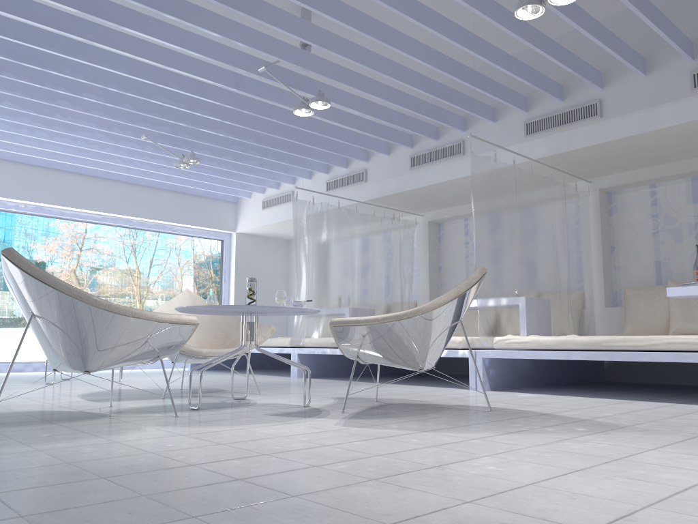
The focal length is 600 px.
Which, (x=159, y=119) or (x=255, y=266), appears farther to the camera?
(x=255, y=266)

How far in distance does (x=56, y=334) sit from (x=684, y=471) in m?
2.45

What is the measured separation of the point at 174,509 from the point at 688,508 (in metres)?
1.07

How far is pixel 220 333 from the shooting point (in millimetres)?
4506

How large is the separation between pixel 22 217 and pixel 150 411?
6.95m

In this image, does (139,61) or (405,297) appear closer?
(139,61)

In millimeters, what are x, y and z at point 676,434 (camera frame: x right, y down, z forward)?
(1265, 665, 2335)

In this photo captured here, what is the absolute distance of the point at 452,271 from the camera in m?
7.53

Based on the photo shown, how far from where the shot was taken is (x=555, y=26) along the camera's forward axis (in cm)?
525

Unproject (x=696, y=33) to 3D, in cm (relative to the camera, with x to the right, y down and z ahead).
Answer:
(262, -171, 454)

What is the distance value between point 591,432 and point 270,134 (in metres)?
4.62

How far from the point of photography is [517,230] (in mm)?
5073

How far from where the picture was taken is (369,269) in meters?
6.98

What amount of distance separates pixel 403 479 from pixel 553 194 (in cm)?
455

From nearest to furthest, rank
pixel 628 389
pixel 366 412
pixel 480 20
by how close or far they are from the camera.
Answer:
pixel 366 412 < pixel 628 389 < pixel 480 20

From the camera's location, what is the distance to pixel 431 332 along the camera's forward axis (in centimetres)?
300

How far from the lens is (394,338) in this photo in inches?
117

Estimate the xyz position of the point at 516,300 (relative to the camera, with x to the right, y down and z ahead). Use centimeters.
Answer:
(138, 32, 499)

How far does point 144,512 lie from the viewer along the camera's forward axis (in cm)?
123

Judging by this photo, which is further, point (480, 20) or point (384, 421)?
point (480, 20)

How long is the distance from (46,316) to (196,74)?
2.79 metres

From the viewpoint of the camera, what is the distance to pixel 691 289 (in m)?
4.20

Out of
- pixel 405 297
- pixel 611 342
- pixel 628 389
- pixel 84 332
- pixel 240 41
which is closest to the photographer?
pixel 84 332
